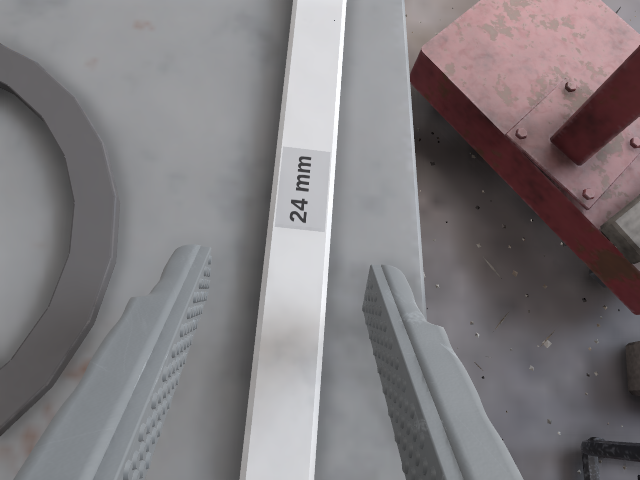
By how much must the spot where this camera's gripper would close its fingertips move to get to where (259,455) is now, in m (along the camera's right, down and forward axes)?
(-0.009, 0.057, -0.003)

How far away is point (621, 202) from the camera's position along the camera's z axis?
0.928 metres

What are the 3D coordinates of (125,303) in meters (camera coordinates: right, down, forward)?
(-0.070, 0.023, 0.183)

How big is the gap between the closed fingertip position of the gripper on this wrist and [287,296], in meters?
0.016

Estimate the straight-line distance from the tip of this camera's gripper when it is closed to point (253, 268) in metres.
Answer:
0.029

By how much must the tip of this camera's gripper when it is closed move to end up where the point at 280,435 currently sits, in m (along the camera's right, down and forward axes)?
(-0.003, 0.051, -0.001)

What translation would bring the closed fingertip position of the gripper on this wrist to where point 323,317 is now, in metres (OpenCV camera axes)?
(0.011, 0.015, 0.015)

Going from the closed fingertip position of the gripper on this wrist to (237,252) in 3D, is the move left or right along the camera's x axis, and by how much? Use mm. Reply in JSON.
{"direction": "left", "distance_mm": 21}

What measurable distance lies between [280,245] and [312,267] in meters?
0.014

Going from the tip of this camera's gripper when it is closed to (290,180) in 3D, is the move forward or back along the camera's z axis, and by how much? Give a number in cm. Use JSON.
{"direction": "forward", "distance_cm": 2.9}

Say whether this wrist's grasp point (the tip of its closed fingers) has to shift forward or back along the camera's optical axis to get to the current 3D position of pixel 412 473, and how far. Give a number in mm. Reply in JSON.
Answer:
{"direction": "back", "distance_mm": 68}

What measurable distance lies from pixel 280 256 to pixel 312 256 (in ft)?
0.039

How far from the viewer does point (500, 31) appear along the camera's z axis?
1.025m

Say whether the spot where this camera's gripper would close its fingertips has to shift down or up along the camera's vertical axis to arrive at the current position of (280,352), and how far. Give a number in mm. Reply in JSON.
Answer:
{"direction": "down", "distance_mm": 26}

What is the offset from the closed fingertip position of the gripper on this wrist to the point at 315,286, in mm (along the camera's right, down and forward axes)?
(8, 4, 17)

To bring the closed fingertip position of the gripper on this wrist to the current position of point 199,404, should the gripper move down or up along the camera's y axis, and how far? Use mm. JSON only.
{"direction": "down", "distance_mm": 44}

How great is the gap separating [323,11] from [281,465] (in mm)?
184

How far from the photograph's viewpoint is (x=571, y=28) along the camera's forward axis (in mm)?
1050

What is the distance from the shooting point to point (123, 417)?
87 mm

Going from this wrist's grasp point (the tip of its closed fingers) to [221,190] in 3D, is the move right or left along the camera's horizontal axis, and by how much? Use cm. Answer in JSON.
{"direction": "left", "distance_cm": 2.9}
